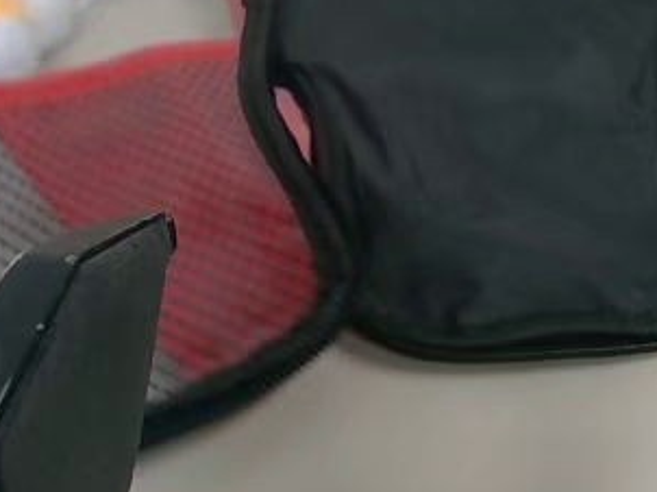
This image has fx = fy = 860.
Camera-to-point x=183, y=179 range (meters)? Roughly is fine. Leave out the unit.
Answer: 0.24
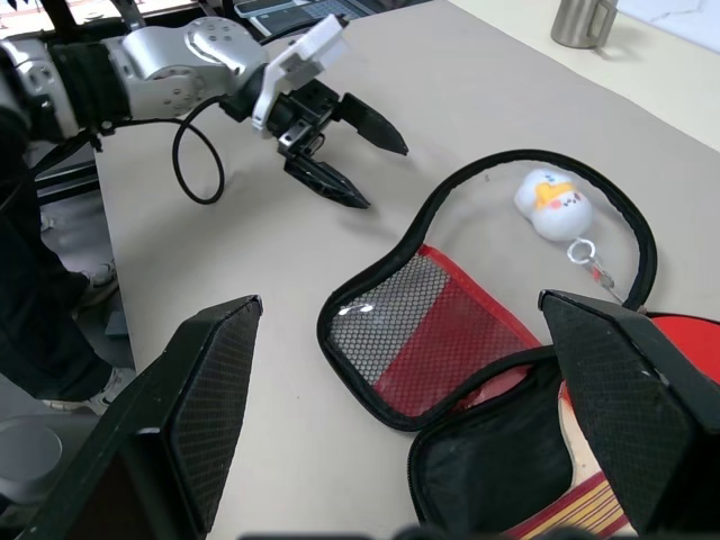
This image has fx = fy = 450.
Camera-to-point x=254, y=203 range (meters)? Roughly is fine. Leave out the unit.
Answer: 0.42
